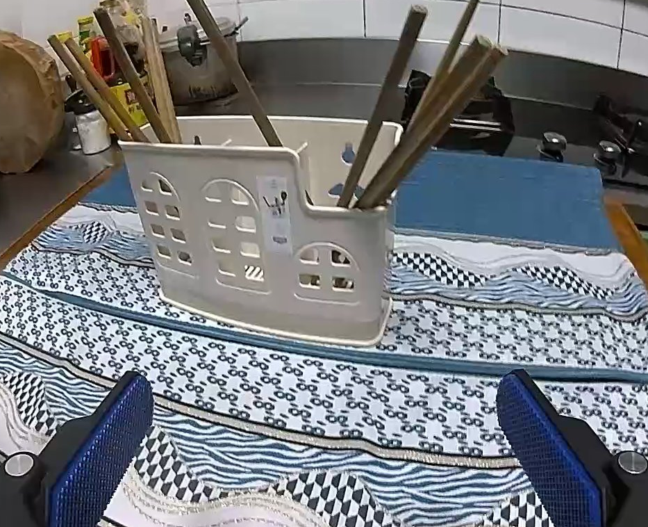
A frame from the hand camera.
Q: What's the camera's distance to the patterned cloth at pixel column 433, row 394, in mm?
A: 267 mm.
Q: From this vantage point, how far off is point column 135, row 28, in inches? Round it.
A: 29 in.
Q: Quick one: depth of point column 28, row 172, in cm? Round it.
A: I'd estimate 70 cm.
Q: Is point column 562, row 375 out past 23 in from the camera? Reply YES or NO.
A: NO
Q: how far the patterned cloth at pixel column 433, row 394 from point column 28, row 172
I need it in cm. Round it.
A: Estimated: 84 cm.
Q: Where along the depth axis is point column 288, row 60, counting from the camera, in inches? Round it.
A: I'd estimate 40 in.
